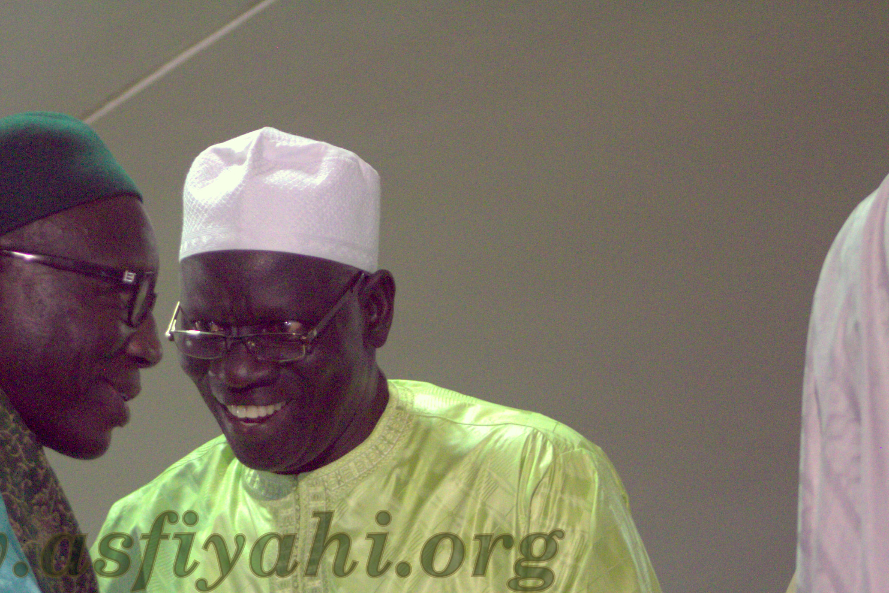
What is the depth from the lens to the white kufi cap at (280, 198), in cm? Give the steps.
Opposite edges: (183, 196), (380, 196)
Real span parallel to the image plane ≈ 16.9 cm
Span in pixels = 380 − 183 = 197 px
Focal length ≈ 4180 px
Distance = focal length × real span / span in pixels = 4180 × 16.9 / 197 = 358.6 cm
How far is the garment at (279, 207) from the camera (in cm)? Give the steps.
Opposite edges: (182, 199), (379, 199)
Real span parallel to the image plane ≈ 16.9 cm
Span in pixels = 379 − 182 = 197 px
Distance = focal length × real span / span in pixels = 4180 × 16.9 / 197 = 358.6 cm
